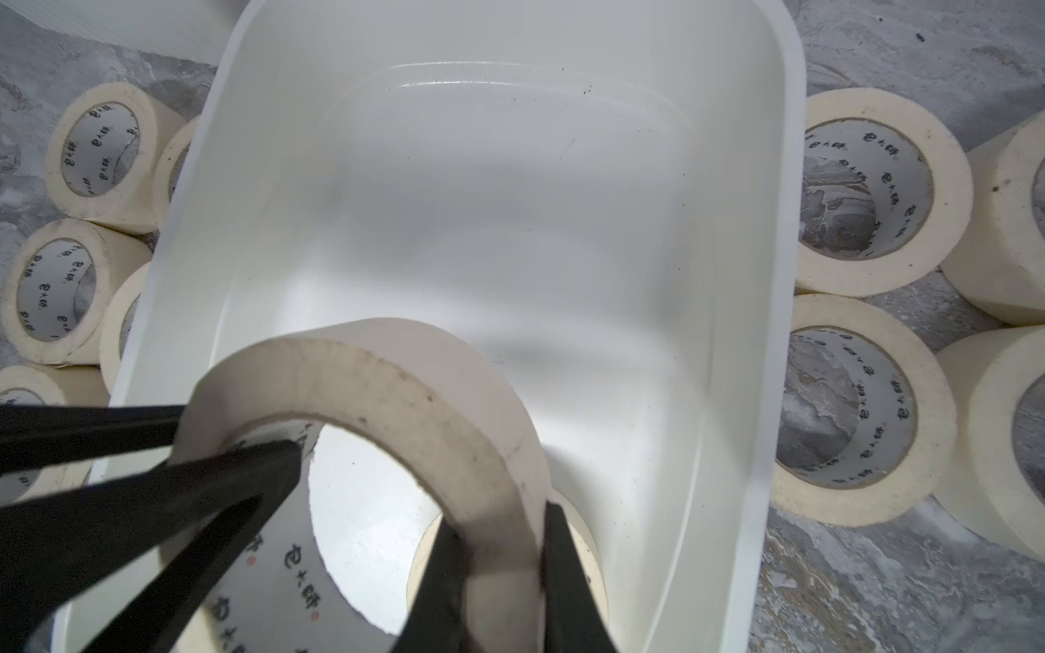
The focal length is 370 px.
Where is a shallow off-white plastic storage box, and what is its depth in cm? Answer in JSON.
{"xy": [506, 171], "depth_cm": 28.4}
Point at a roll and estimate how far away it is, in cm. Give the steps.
Pixel: (887, 178)
Edge pixels: (881, 291), (893, 94)
Size in pixels = sqrt((893 - 881)^2 + (291 - 94)^2) = 197 px
Actual size ≈ 11.4 cm
Depth = focal length * actual size / size in pixels = 370 * 11.4 / 197 = 21.4 cm
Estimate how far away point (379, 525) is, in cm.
25.6
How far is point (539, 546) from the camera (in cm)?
7.4
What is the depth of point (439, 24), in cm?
28.3
